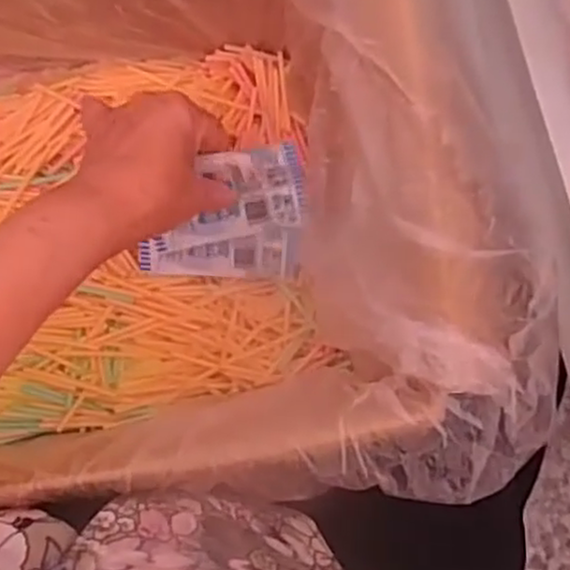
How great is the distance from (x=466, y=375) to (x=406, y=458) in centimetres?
4.6

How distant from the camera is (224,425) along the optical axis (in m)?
0.326

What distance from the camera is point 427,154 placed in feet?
1.115

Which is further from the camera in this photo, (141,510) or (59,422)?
(59,422)

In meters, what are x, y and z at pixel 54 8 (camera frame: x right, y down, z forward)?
(-0.127, -0.153, 0.395)

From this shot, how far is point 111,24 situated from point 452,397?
28.5cm

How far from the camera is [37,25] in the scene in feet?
1.341

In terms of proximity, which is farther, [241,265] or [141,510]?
[241,265]

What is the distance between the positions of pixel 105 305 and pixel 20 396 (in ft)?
0.271

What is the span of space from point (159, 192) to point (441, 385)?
0.168 meters

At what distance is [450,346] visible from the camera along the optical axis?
1.096 feet

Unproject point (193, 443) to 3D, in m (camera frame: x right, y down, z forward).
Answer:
(-0.041, 0.070, 0.318)

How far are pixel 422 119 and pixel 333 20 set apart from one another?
6.4cm

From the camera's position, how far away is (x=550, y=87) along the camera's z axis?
15.00 inches

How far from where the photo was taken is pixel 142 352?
1.590ft

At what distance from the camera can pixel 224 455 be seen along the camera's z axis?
315 millimetres

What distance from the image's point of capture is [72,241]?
32.6cm

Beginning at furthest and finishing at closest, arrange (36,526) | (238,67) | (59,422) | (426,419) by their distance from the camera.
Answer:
(238,67) > (59,422) > (426,419) > (36,526)

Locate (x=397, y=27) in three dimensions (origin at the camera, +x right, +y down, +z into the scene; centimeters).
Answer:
(5.2, -12.1, 34.6)

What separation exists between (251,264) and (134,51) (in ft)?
0.515

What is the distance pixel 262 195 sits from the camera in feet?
1.519

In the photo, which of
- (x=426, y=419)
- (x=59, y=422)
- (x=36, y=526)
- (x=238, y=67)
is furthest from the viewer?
(x=238, y=67)

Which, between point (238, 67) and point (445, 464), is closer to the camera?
point (445, 464)
